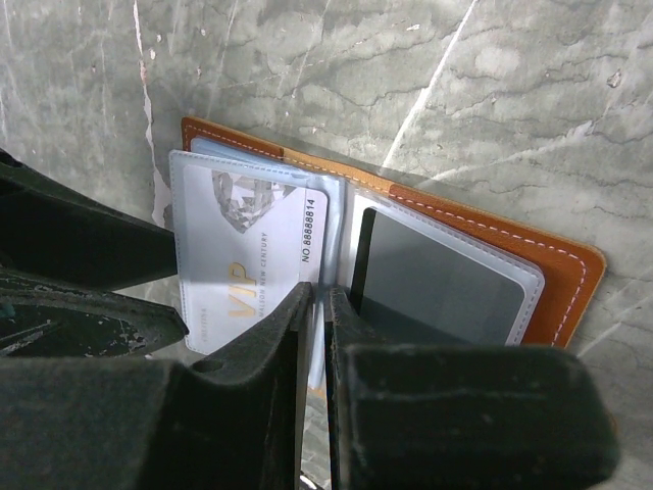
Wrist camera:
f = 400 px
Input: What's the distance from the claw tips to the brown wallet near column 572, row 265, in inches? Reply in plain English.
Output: 3.2 inches away.
